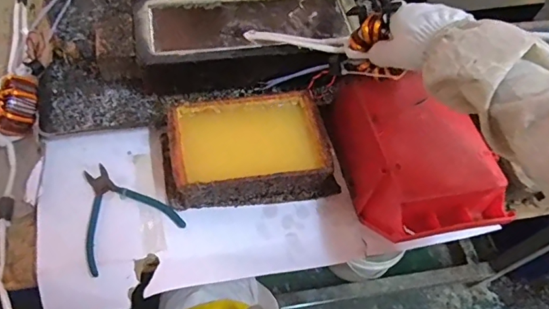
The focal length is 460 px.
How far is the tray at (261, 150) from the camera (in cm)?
62.2
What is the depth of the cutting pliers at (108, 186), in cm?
59.9
